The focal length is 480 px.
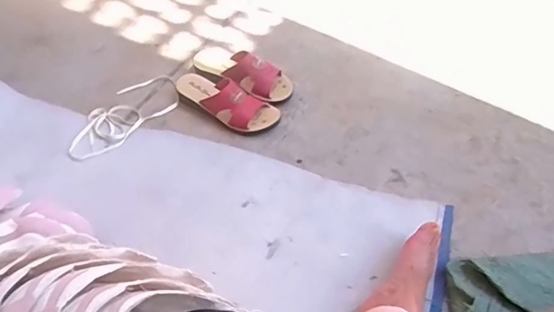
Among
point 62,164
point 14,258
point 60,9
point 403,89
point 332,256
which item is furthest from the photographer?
point 60,9

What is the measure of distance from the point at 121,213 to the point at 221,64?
38.3 cm

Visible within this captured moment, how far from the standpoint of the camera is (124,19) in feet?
3.785

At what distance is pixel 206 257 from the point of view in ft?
2.640

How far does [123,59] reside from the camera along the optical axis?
1072mm

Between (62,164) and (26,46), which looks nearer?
(62,164)

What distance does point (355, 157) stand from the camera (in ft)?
3.073

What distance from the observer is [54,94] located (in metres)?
1.020

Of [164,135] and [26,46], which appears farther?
[26,46]

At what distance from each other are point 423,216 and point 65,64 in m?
0.815

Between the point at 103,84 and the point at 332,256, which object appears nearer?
the point at 332,256

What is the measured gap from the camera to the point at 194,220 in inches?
33.16

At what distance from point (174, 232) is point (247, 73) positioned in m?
0.355

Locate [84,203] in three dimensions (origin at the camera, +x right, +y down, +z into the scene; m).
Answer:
(-0.341, 0.084, 0.849)

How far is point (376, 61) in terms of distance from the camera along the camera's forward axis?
42.94 inches

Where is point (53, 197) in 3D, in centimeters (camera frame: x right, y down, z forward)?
(-39.7, 7.4, 85.0)

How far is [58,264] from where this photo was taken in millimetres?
539

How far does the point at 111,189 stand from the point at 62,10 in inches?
20.89

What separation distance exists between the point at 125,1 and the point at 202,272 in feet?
2.452

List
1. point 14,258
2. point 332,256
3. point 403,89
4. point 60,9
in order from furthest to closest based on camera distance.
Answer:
1. point 60,9
2. point 403,89
3. point 332,256
4. point 14,258

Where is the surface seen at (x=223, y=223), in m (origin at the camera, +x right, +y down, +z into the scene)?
(-0.094, 0.118, 0.838)

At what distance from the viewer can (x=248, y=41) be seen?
1113 millimetres

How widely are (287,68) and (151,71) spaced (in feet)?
0.988
